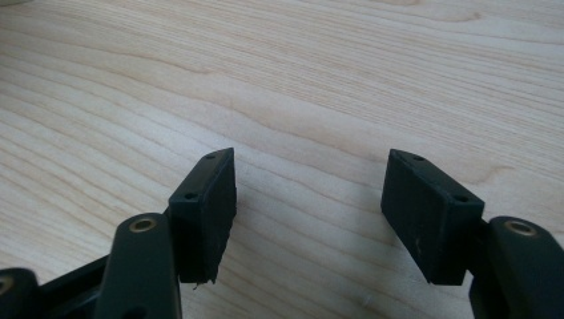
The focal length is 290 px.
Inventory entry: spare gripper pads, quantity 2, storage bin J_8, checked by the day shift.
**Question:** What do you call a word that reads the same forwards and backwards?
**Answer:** A word that reads the same in both directions is called a palindrome.

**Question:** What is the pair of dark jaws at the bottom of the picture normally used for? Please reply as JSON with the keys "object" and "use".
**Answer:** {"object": "gripper jaws", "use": "grasping and holding objects"}

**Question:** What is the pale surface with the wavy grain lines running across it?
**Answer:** A wooden tabletop

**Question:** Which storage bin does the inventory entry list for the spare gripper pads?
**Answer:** The spare gripper pads are listed in storage bin J_8.

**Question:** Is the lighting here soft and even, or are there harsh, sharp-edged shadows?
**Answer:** Soft and fairly even

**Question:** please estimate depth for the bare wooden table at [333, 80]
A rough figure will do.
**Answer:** 0.14 m

